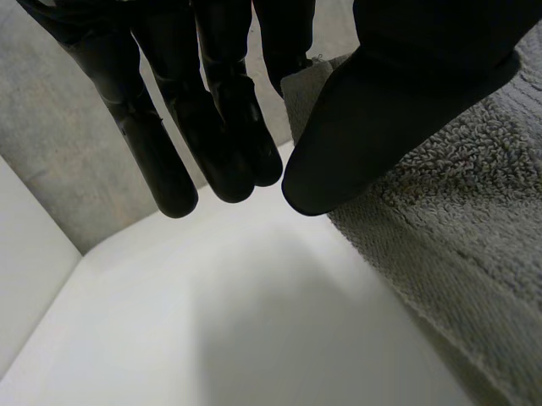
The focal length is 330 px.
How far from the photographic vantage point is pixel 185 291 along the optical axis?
29.5 centimetres

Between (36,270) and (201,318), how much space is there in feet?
0.99

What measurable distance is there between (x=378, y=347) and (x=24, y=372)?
316 millimetres

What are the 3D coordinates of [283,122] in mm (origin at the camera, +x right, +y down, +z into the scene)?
(19, -142, 564)

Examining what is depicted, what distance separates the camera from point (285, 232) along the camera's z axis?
1.012ft

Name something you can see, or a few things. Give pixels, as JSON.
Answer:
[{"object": "towel", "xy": [458, 246]}]

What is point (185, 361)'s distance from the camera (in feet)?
0.72

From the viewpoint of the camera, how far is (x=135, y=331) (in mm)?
274

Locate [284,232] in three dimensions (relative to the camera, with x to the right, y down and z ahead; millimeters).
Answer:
(11, 25, 310)

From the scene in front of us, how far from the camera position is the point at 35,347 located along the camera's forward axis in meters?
0.33

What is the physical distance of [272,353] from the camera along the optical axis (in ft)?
0.63

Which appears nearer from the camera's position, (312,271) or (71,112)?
(312,271)

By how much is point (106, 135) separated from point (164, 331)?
0.36m

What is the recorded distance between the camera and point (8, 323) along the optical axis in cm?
34.3

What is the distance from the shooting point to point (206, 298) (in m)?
0.27

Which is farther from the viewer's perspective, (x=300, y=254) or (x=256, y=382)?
(x=300, y=254)

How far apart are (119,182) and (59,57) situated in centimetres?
19.1
